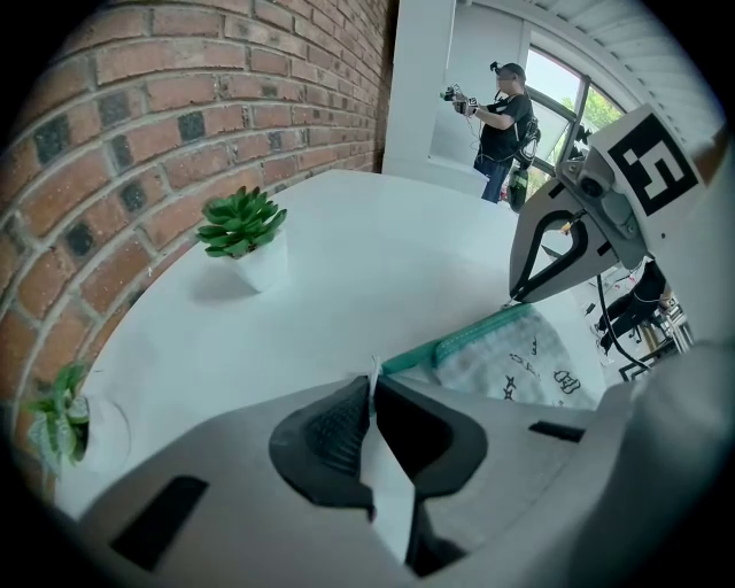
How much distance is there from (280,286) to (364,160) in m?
0.88

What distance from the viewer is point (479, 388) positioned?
0.339 ft

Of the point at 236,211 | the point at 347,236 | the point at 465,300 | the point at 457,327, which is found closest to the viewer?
the point at 236,211

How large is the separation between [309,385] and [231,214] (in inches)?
5.16

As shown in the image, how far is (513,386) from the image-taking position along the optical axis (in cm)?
10.0

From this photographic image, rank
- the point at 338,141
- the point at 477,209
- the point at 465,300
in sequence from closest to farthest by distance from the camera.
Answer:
the point at 465,300, the point at 477,209, the point at 338,141

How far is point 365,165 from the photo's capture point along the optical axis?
0.78 meters

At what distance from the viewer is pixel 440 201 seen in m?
0.35

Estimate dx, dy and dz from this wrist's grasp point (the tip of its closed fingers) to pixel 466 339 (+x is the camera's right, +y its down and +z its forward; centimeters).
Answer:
(6.3, -2.0, 0.2)

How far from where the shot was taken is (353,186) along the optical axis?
0.37 meters

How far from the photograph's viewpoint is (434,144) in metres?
1.48

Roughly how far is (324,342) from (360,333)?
2.8cm

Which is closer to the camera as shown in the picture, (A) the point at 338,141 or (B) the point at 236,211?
(B) the point at 236,211

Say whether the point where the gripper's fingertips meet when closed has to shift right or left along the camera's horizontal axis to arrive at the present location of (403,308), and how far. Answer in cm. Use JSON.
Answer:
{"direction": "right", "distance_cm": 2.4}

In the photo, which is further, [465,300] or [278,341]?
[465,300]

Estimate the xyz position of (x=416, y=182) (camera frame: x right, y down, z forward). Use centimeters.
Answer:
(14.5, -33.1, 45.6)

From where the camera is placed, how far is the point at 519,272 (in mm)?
130

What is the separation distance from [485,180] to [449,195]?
2.145ft

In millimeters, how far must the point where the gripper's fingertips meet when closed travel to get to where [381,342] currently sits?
24

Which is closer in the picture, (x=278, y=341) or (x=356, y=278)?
(x=278, y=341)

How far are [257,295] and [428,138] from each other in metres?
1.04

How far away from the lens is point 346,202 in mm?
301

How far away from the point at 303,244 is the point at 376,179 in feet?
1.17

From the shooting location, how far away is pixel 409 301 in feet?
0.51

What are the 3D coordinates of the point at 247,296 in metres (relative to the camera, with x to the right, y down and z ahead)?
(-0.115, 0.004, 0.147)

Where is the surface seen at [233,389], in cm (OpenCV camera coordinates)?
(-9.3, 6.8, 9.4)

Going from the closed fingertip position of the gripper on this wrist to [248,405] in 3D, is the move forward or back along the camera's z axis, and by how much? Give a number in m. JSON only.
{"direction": "back", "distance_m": 0.021}
